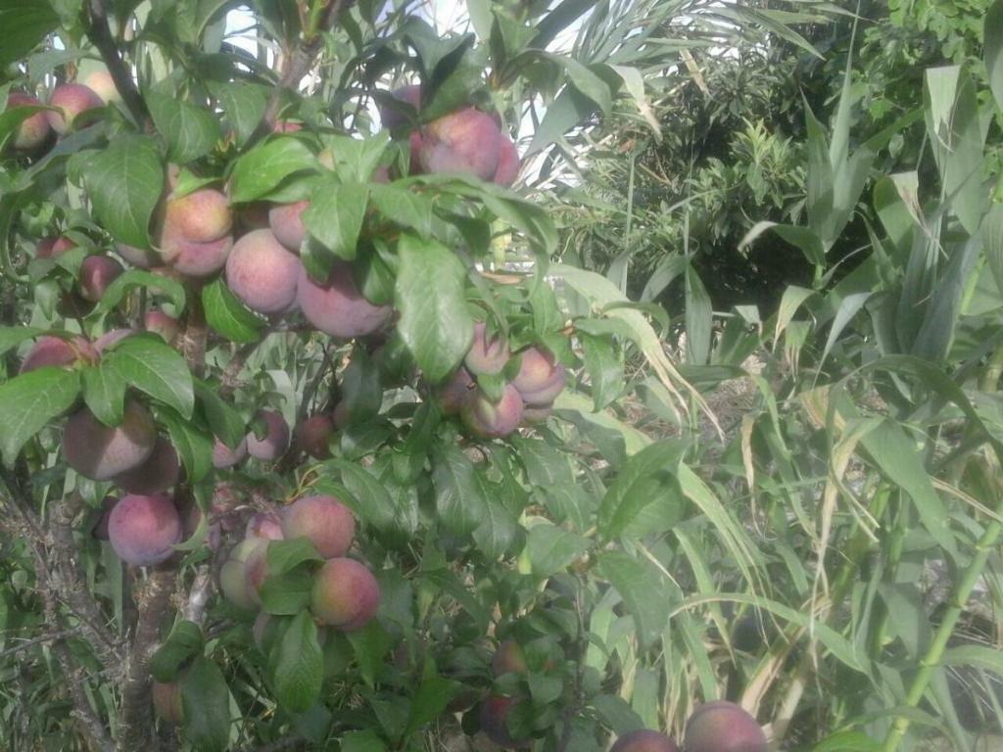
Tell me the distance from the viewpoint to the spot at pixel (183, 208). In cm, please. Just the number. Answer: 70
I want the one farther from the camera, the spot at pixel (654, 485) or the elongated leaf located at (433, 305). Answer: spot at pixel (654, 485)
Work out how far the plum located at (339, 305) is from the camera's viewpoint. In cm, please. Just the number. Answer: 68
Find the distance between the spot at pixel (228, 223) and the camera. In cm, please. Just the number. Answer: 71
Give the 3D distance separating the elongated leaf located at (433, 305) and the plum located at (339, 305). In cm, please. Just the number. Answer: 9
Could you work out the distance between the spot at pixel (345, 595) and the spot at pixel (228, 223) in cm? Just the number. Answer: 25
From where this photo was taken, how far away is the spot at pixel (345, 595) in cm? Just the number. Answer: 74
